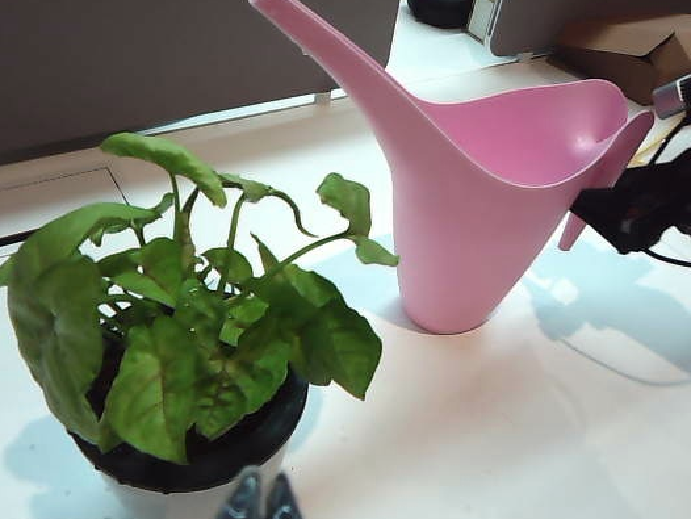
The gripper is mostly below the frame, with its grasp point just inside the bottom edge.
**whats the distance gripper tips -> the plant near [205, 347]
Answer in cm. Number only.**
16.5

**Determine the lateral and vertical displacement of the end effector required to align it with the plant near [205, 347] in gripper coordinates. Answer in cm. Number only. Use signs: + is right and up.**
(-4.3, -7.8)

